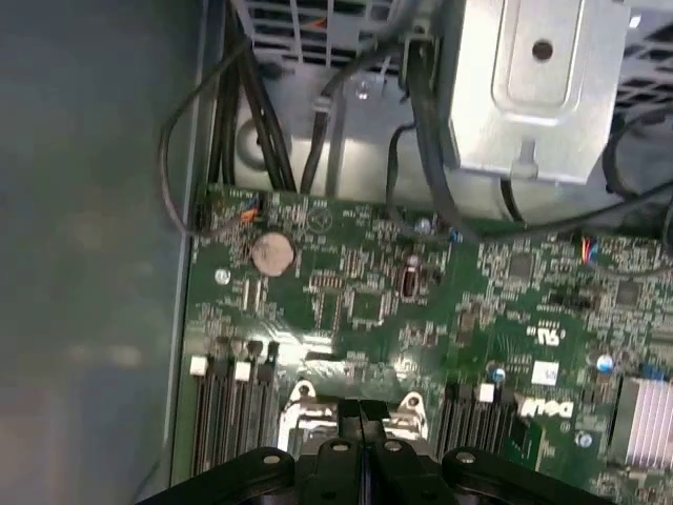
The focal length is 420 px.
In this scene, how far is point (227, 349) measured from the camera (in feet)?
0.693

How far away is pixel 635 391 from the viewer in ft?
0.687

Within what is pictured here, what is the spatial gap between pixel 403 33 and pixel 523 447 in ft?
0.631

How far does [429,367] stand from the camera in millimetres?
215

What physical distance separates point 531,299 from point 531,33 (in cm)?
13.5

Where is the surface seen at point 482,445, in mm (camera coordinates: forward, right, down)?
(216, 77, 98)

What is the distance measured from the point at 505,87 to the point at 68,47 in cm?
11.6

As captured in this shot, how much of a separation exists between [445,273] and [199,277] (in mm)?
124

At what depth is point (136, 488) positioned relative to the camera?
0.583ft

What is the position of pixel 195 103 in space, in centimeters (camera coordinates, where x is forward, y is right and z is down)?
(18.8, -6.3, -7.0)

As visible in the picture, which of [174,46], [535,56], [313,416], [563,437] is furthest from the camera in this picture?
[563,437]

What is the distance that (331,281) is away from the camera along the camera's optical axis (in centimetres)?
21.0

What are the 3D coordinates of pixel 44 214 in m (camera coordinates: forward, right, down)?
(0.096, -0.068, -0.010)

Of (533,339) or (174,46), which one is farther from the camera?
(533,339)

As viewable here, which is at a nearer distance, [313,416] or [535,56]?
[535,56]

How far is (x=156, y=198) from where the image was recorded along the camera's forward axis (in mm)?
162

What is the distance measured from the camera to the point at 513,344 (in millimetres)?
215

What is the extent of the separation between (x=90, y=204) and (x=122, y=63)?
0.045 m

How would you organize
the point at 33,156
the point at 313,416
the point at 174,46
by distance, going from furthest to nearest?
1. the point at 313,416
2. the point at 174,46
3. the point at 33,156

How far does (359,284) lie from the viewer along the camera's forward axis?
210 millimetres

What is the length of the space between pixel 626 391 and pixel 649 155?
0.127m

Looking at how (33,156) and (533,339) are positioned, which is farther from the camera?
(533,339)

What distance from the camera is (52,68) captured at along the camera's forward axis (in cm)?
9.5
